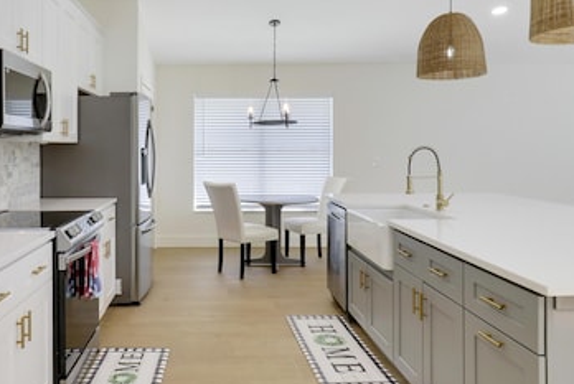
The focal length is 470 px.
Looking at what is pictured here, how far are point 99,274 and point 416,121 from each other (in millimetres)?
5017

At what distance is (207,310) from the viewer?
12.5ft

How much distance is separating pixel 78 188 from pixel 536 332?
3180 mm

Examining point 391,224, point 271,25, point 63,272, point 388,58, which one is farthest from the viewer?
point 388,58

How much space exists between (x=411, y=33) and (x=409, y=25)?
0.24 meters

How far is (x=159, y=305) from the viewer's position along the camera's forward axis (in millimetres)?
3845

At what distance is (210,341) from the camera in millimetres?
3186

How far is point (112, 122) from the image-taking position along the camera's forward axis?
11.9ft

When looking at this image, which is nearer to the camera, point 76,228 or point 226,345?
point 76,228

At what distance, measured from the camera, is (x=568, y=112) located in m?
7.14

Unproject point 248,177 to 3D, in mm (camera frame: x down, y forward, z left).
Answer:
(-213, 6467, 575)

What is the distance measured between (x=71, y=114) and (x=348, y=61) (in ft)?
13.6

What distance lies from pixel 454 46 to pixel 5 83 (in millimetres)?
2436

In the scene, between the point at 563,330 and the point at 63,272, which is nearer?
the point at 563,330

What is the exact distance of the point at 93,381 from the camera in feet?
8.25

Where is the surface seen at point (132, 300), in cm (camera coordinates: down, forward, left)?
(90, 376, 129)

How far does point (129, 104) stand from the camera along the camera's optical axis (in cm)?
365

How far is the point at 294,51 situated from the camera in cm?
595

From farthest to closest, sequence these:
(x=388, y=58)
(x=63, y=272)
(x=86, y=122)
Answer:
(x=388, y=58), (x=86, y=122), (x=63, y=272)

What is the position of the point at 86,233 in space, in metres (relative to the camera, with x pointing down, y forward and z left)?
(0.24, 2.53, 1.15)

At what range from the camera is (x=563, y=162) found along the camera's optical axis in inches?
283

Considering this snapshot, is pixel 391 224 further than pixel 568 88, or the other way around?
pixel 568 88

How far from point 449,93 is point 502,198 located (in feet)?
10.5
